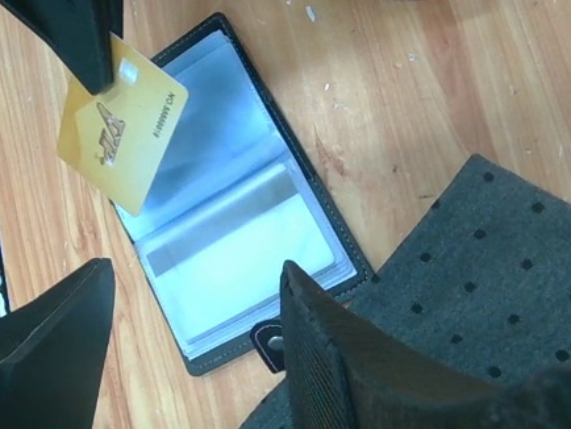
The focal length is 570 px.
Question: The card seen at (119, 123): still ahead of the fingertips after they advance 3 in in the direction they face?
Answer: Yes

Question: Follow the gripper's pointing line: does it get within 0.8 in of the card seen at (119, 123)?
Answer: No

